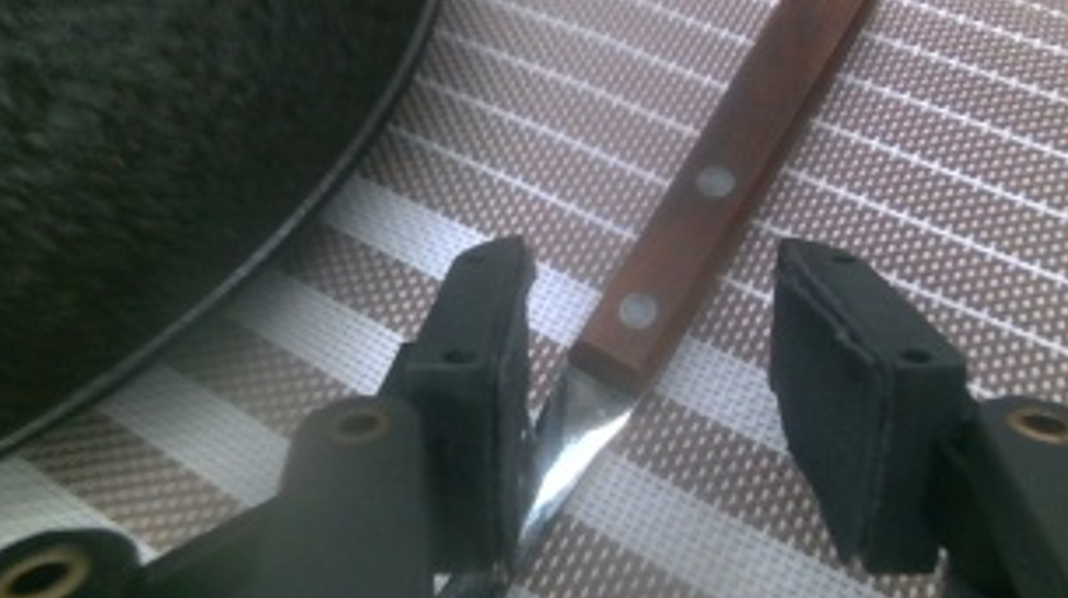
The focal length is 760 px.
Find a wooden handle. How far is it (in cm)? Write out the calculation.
Pixel: (663, 278)
Endpoints: (692, 150), (761, 192)
Apparent size = √((761 − 692)² + (192 − 150)²) = 81 px
Actual size ≈ 1.4 cm
Depth = focal length × actual size / apparent size = 760 × 1.4 / 81 = 13.1 cm
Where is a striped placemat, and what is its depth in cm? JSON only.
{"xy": [999, 169], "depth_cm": 13.5}
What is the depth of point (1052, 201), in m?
0.131
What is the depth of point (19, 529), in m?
0.112
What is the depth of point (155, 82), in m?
0.144
